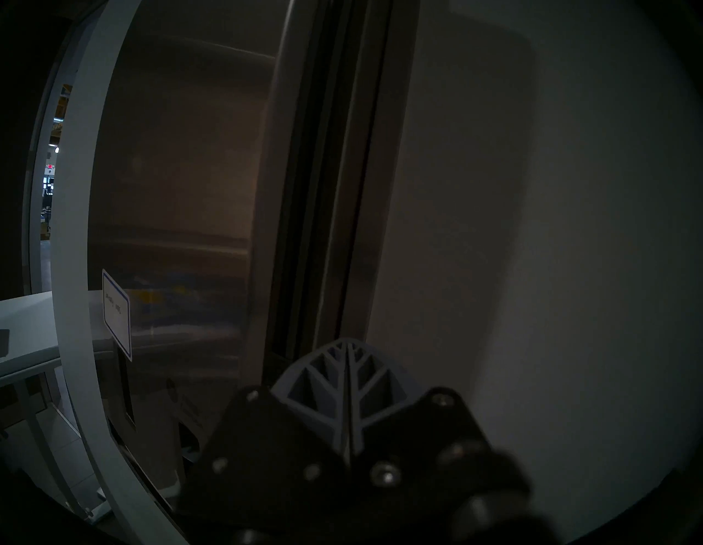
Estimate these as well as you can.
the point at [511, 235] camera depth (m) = 0.194
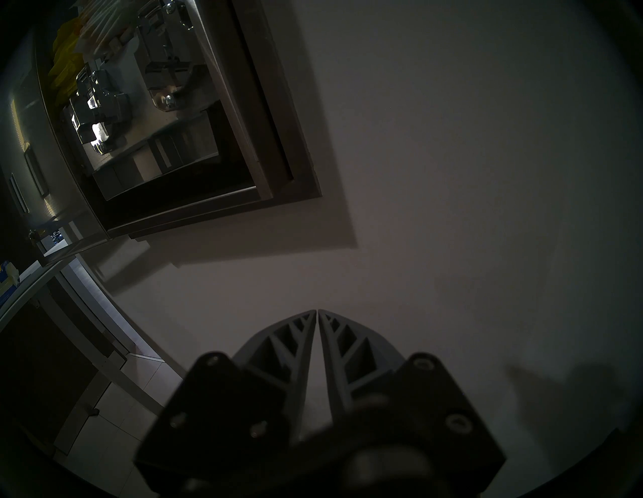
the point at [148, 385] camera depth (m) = 1.383
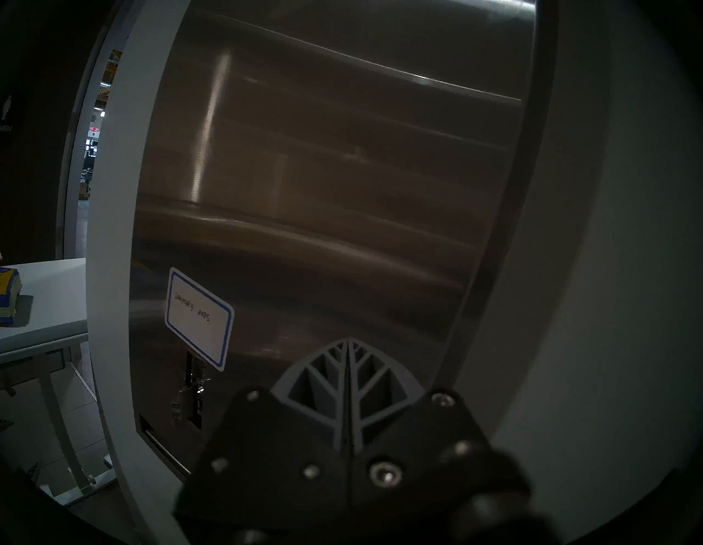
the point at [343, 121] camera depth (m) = 0.186
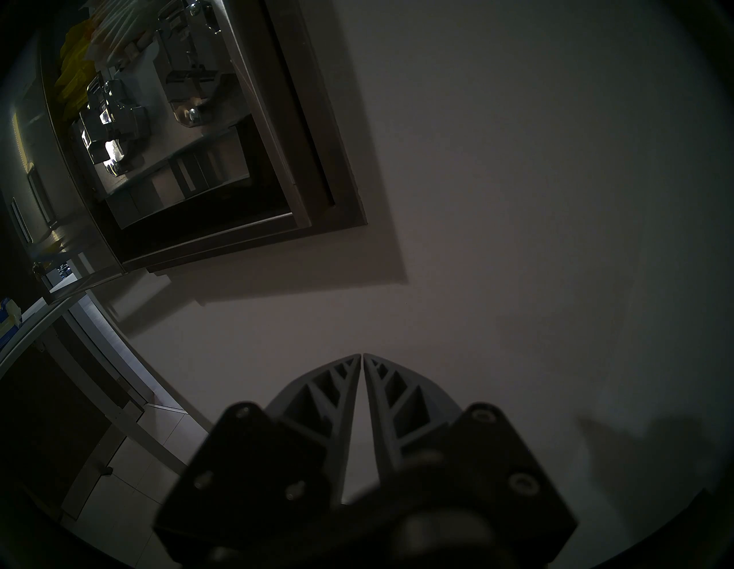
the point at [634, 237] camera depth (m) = 0.199
